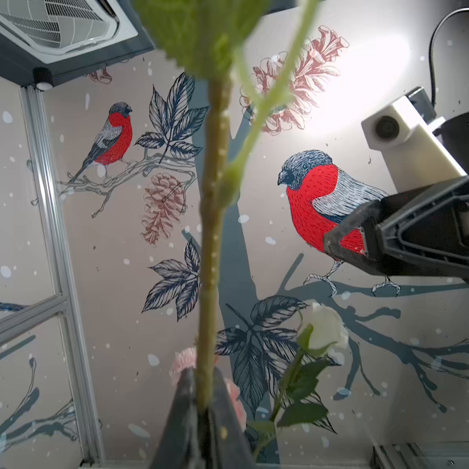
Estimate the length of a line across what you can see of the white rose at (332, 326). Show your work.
True span ≈ 3.6 cm
Endpoints: (312, 325), (344, 327)
Span in pixels = √((344 − 312)² + (327 − 325)²) = 32 px
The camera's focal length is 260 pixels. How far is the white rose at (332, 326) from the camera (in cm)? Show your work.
Depth = focal length × true span / span in pixels = 260 × 3.6 / 32 = 29.2 cm
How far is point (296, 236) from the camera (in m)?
0.59
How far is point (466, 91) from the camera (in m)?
0.53
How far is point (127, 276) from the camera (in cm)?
68.6
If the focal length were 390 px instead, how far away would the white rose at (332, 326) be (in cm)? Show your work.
Depth = focal length × true span / span in pixels = 390 × 3.6 / 32 = 43.9 cm
